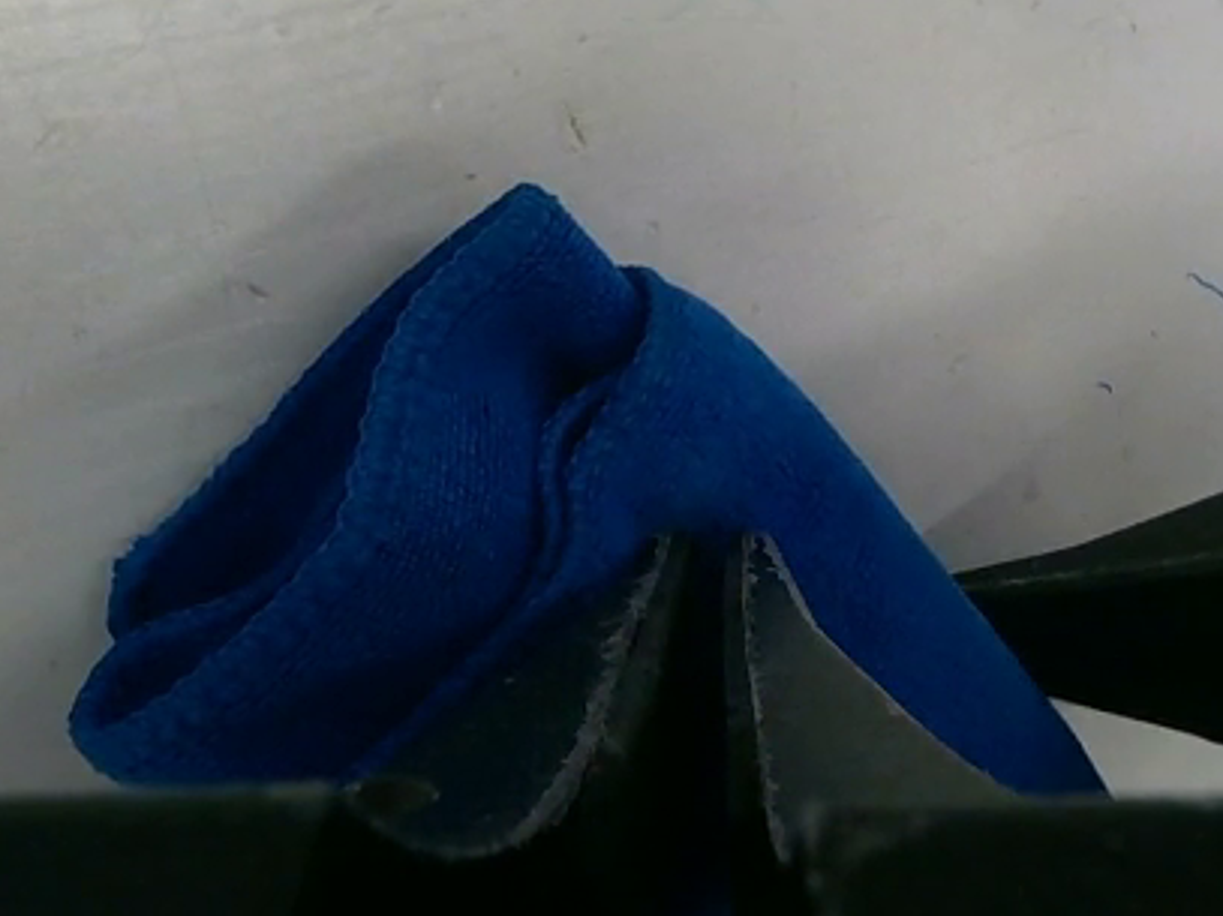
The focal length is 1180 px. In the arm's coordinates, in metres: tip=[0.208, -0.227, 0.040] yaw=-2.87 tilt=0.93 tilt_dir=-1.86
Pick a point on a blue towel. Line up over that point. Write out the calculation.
Blue towel: at (536, 406)
Going straight down, the gripper lands at: (581, 499)
Error right in the picture ~ -0.018 m
Error up in the picture ~ 0.018 m
Picture right, in the arm's axes = (cos(yaw), sin(yaw)) = (cos(-2.87), sin(-2.87)) = (-0.963, -0.268)
Picture up, in the arm's axes = (-sin(yaw), cos(yaw)) = (0.268, -0.963)
Move = error right * picture right + error up * picture up = -0.018 * (-0.963, -0.268) + 0.018 * (0.268, -0.963) = (0.022, -0.013) m
Goal = tip + move = (0.208, -0.227) + (0.022, -0.013) = (0.230, -0.240) m
Distance to move = sqrt(0.022**2 + (-0.013)**2) = 0.026 m
Already lined up (within 0.02 m)? 0.026 >= 0.02, so no
